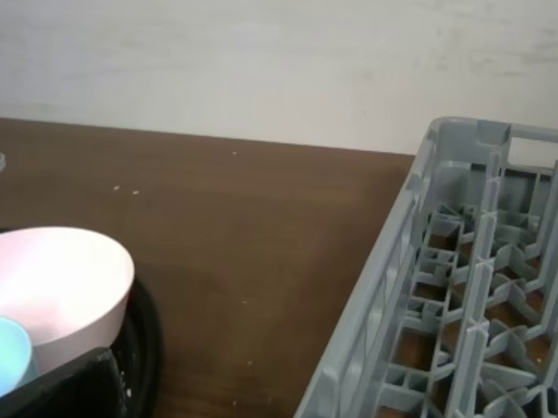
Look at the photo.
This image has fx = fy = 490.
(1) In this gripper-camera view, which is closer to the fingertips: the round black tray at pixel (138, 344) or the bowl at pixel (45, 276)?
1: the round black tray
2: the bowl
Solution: 1
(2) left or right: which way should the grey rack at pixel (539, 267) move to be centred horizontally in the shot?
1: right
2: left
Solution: 2
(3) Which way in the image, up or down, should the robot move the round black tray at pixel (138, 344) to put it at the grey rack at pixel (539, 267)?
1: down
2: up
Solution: 2
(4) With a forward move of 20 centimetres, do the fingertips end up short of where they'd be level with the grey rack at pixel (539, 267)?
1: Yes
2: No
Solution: 1
